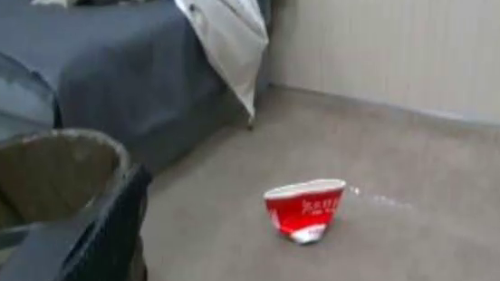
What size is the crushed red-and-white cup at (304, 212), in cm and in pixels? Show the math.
Actual size: about 12.8 cm
Opposite edges: (272, 219), (338, 206)
Size in the image = sqrt((338 - 272)^2 + (219 - 206)^2) = 67 px
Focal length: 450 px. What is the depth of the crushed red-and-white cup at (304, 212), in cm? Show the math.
Depth = focal length * actual size / size in the image = 450 * 12.8 / 67 = 86.0 cm
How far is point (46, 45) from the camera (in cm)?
84.0
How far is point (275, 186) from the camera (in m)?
1.022
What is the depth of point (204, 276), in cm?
79.8
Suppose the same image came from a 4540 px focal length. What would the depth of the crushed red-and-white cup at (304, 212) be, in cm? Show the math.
Depth = focal length * actual size / size in the image = 4540 * 12.8 / 67 = 867.3 cm
